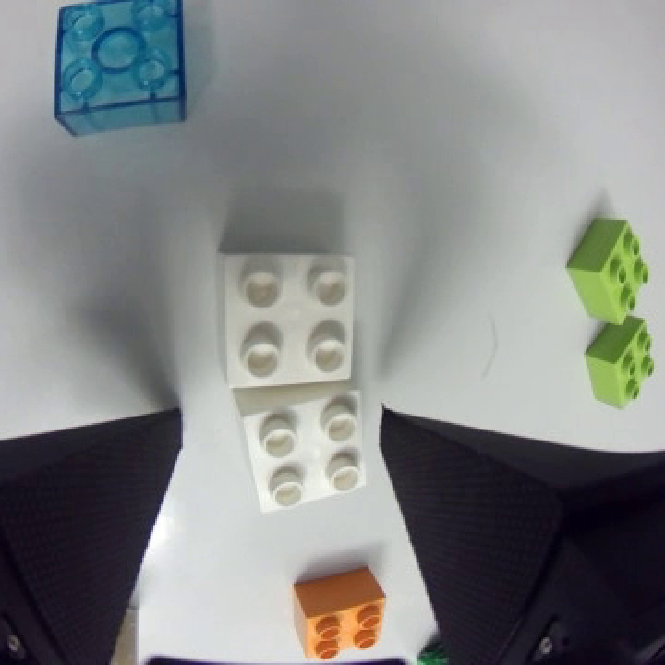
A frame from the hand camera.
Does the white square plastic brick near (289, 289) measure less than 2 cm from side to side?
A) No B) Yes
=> A
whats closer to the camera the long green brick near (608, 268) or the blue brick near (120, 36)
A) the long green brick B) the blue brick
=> B
